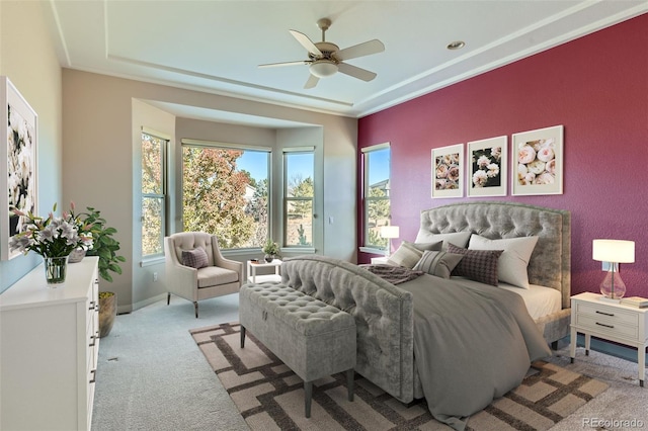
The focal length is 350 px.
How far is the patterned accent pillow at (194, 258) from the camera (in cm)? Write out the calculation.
Edges: (180, 258), (208, 258)
Physical span ≈ 36.9 cm
Apparent span = 208 − 180 = 28 px
Depth = focal length × physical span ÷ apparent span = 350 × 36.9 ÷ 28 = 461.2 cm
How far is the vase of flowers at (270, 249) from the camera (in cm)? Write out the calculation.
Edges: (269, 238), (269, 262)
Physical span ≈ 36.7 cm
Apparent span = 262 − 238 = 24 px
Depth = focal length × physical span ÷ apparent span = 350 × 36.7 ÷ 24 = 535.2 cm
